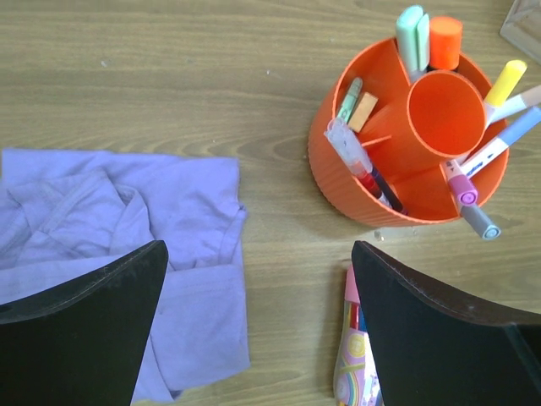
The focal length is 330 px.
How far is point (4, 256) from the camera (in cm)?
24.9
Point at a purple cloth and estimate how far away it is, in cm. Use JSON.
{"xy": [78, 209], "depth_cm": 26.3}
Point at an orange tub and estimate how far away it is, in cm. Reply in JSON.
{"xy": [408, 135], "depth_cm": 22.6}
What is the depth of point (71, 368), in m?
0.08
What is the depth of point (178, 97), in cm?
31.6
